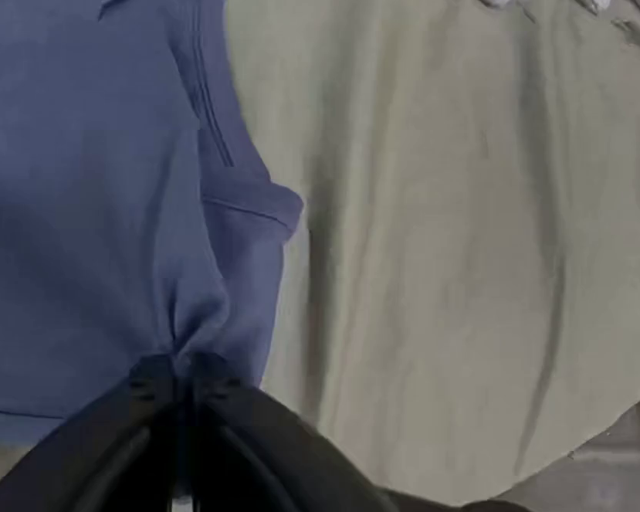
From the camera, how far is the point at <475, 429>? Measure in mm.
168 millimeters
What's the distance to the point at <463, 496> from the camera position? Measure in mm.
160 millimeters
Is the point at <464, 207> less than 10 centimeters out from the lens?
no
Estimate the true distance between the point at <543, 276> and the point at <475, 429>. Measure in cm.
7.4 centimeters
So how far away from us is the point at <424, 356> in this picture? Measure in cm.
17.1 centimeters
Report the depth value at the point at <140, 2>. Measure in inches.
8.1 inches
